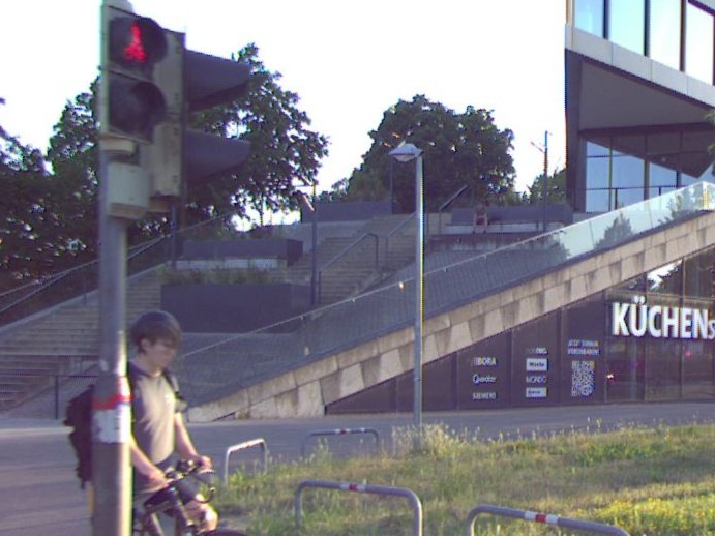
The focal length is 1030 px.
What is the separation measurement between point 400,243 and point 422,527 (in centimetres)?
2544

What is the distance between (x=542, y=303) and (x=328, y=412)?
25.0 ft

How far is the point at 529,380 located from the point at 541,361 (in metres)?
0.69

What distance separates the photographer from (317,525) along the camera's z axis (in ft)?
28.7

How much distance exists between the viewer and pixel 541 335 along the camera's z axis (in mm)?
28017

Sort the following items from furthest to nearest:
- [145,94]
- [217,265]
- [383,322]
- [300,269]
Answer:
[300,269], [217,265], [383,322], [145,94]

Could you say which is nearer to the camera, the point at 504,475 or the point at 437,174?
the point at 504,475

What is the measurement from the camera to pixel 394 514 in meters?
9.03

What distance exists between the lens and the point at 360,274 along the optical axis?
29580 millimetres

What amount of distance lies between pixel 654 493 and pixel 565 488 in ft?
3.15

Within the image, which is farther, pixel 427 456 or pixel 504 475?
pixel 427 456

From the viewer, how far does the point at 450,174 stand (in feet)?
239

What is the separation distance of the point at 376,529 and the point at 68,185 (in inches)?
1835

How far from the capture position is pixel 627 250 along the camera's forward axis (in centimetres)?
3049

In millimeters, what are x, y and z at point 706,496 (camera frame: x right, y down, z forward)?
(3580, 2247, 10048)

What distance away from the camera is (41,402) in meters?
23.7

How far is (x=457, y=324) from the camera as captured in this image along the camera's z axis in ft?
85.8

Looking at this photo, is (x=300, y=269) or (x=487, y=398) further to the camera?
(x=300, y=269)

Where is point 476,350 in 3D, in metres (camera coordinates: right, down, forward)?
(3.10, 2.04, 26.48)

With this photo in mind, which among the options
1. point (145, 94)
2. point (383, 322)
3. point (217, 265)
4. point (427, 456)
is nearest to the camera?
point (145, 94)

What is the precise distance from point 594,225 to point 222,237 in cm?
1220

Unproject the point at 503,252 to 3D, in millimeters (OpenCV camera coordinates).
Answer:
(4485, -458, 31290)

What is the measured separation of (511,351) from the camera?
27263 mm
